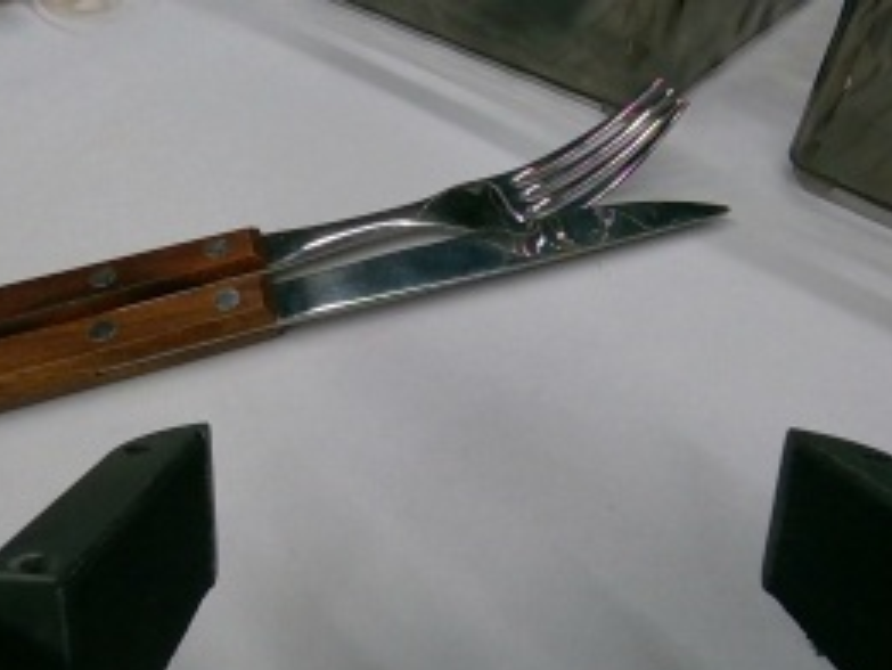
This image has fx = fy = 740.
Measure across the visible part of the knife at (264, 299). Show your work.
Actual span ≈ 1.5 cm
Opposite edges: (257, 270), (273, 333)
Apparent span = √((273 − 257)² + (333 − 270)²) = 65 px
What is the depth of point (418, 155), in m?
0.200
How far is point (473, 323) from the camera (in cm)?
16.2
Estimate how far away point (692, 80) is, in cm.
20.6
